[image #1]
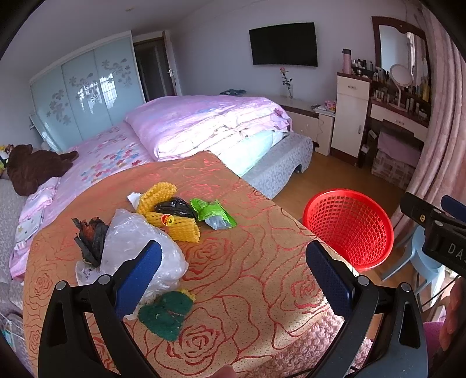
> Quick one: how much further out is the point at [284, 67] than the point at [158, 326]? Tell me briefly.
Depth difference is 1524 mm.
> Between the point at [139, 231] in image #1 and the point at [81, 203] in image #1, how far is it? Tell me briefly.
Just about 419 mm.
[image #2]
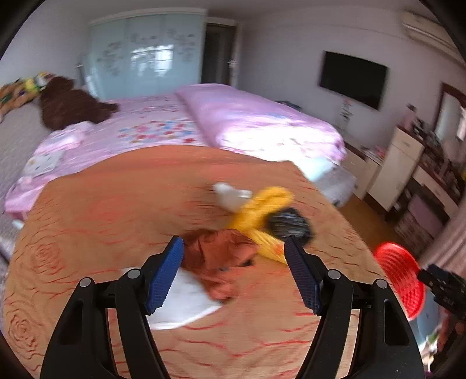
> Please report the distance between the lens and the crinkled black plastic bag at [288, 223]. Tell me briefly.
The depth is 206 mm.
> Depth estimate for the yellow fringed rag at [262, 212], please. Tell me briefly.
The depth is 180 mm.
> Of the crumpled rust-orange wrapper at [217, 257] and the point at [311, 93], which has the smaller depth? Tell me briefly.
The crumpled rust-orange wrapper at [217, 257] is nearer.
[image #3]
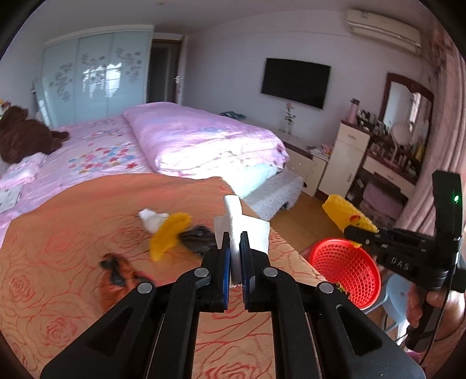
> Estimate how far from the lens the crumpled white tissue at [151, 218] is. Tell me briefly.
I'd say 277 mm.
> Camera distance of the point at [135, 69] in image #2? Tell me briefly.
It's about 2357 mm away.
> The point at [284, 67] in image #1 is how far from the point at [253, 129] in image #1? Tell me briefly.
It comes to 1433 mm.
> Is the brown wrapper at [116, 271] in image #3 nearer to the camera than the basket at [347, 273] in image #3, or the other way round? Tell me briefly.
The brown wrapper sits closer.
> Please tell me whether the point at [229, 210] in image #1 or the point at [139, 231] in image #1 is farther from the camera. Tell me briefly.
That would be the point at [229, 210] in image #1.
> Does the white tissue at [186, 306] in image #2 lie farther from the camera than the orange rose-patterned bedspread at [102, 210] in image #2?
no
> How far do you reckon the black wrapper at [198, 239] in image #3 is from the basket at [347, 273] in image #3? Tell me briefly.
They're about 435 mm apart.
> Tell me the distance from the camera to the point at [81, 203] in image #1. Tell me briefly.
370 mm from the camera.
